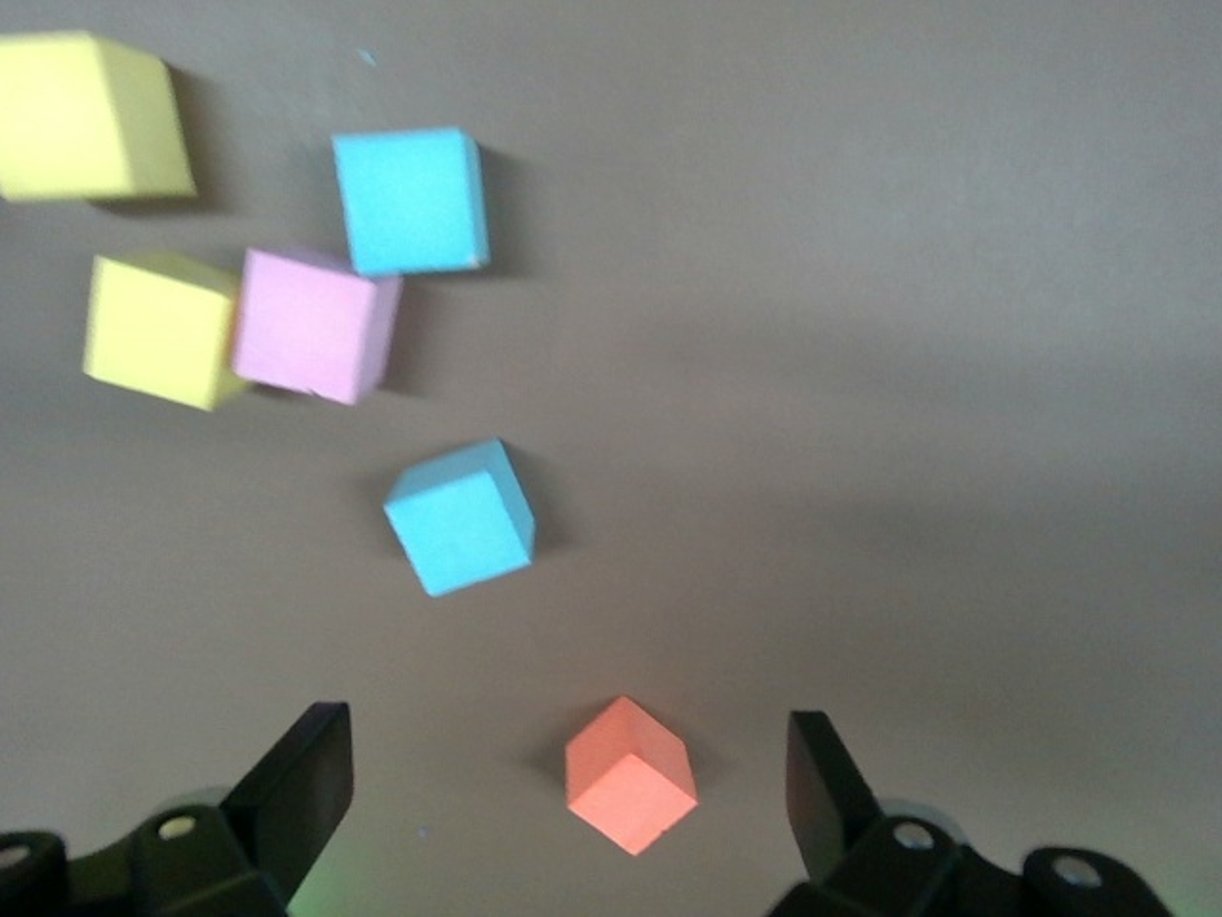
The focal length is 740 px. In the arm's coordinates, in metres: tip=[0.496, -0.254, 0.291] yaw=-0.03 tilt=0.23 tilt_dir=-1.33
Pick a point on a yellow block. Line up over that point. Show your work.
Yellow block: at (163, 310)
Where the gripper would land: (568, 419)
Error right in the picture ≈ -0.193 m
Error up in the picture ≈ 0.077 m
Picture right, in the arm's axes = (cos(yaw), sin(yaw)) = (cos(-0.03), sin(-0.03)) = (1.000, -0.030)
Picture up, in the arm's axes = (-sin(yaw), cos(yaw)) = (0.030, 1.000)
Move = error right × picture right + error up × picture up = -0.193 × (1.000, -0.030) + 0.077 × (0.030, 1.000) = (-0.191, 0.083) m
New position = tip + move = (0.496, -0.254) + (-0.191, 0.083) = (0.305, -0.171) m
Distance to move = √((-0.191)² + 0.083²) = 0.208 m
Already lined up (within 0.02 m)? 0.208 ≥ 0.02, so no
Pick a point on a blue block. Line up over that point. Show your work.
Blue block: at (409, 186)
Where the gripper would land: (568, 419)
Error right in the picture ≈ -0.070 m
Error up in the picture ≈ 0.131 m
Picture right, in the arm's axes = (cos(yaw), sin(yaw)) = (cos(-0.03), sin(-0.03)) = (1.000, -0.030)
Picture up, in the arm's axes = (-sin(yaw), cos(yaw)) = (0.030, 1.000)
Move = error right × picture right + error up × picture up = -0.070 × (1.000, -0.030) + 0.131 × (0.030, 1.000) = (-0.066, 0.133) m
New position = tip + move = (0.496, -0.254) + (-0.066, 0.133) = (0.430, -0.121) m
Distance to move = √((-0.066)² + 0.133²) = 0.148 m
Already lined up (within 0.02 m)? 0.148 ≥ 0.02, so no
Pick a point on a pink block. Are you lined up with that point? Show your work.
Pink block: at (631, 782)
Where the gripper would land: (568, 419)
Error right in the picture ≈ 0.032 m
Error up in the picture ≈ -0.225 m
Picture right, in the arm's axes = (cos(yaw), sin(yaw)) = (cos(-0.03), sin(-0.03)) = (1.000, -0.030)
Picture up, in the arm's axes = (-sin(yaw), cos(yaw)) = (0.030, 1.000)
Move = error right × picture right + error up × picture up = 0.032 × (1.000, -0.030) + (-0.225) × (0.030, 1.000) = (0.025, -0.226) m
New position = tip + move = (0.496, -0.254) + (0.025, -0.226) = (0.521, -0.480) m
Distance to move = √(0.025² + (-0.226)²) = 0.227 m
Lined up (within 0.02 m)? 0.227 ≥ 0.02, so no
